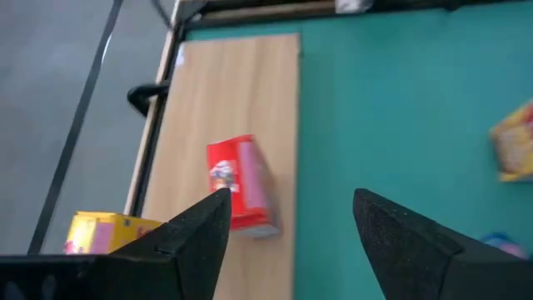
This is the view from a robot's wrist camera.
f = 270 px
Q: Is moving left what the red box near <239, 171> must do to come in line with the stationary gripper? (Y/N)
A: N
Q: in the photo, which way should the gripper shift sideways to get out of the way of the yellow box near <511, 133>?
A: left
Q: If the gripper travels 15 centimeters the way it's pointing, do its fingertips pass the point level with the red box near <239, 171>? (Y/N)
A: Y
Q: If the gripper moves 40 centimeters straight forward, do its fingertips undershoot the position level with the yellow box near <511, 133>? (Y/N)
A: N
